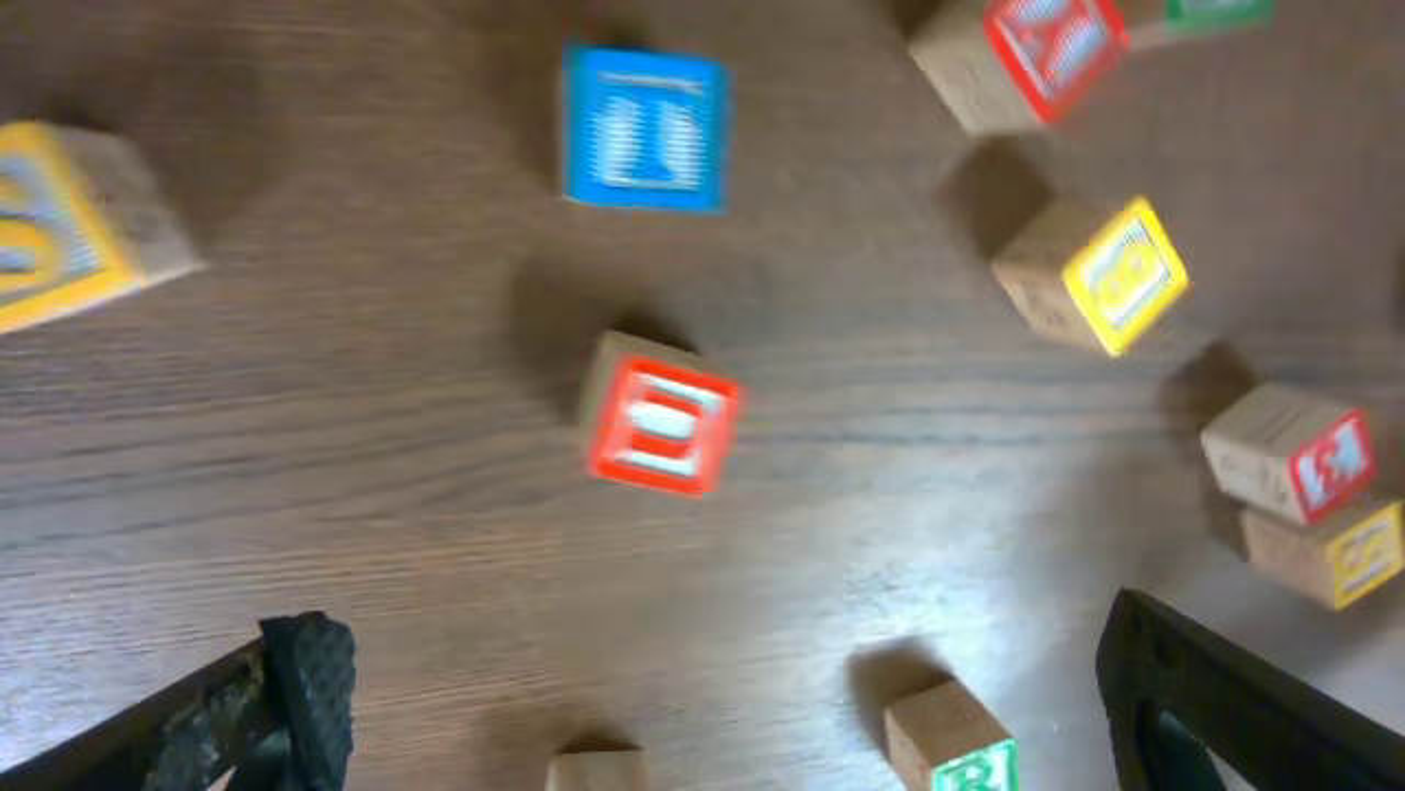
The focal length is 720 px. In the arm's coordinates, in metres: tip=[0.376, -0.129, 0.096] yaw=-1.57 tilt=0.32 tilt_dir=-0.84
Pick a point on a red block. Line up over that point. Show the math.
Red block: at (657, 425)
Going straight down, the gripper lands at: (621, 464)
Offset right in the picture ≈ 0.008 m
Offset up in the picture ≈ 0.009 m
Picture right, in the arm's axes = (cos(yaw), sin(yaw)) = (cos(-1.57), sin(-1.57)) = (0.001, -1.000)
Picture up, in the arm's axes = (-sin(yaw), cos(yaw)) = (1.000, 0.001)
Move = offset right * picture right + offset up * picture up = 0.008 * (0.001, -1.000) + 0.009 * (1.000, 0.001) = (0.009, -0.008) m
New position = tip + move = (0.376, -0.129) + (0.009, -0.008) = (0.385, -0.137) m
Length of the move = sqrt(0.009^2 + (-0.008)^2) = 0.012 m
Already lined up (within 0.02 m)? 0.012 < 0.02, so yes
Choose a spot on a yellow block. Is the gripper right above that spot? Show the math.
Yellow block: at (1092, 277)
Going straight down, the gripper lands at: (621, 464)
Offset right in the picture ≈ 0.124 m
Offset up in the picture ≈ 0.042 m
Picture right, in the arm's axes = (cos(yaw), sin(yaw)) = (cos(-1.57), sin(-1.57)) = (0.001, -1.000)
Picture up, in the arm's axes = (-sin(yaw), cos(yaw)) = (1.000, 0.001)
Move = offset right * picture right + offset up * picture up = 0.124 * (0.001, -1.000) + 0.042 * (1.000, 0.001) = (0.042, -0.124) m
New position = tip + move = (0.376, -0.129) + (0.042, -0.124) = (0.418, -0.253) m
Length of the move = sqrt(0.042^2 + (-0.124)^2) = 0.131 m
Lined up (within 0.02 m)? 0.131 >= 0.02, so no
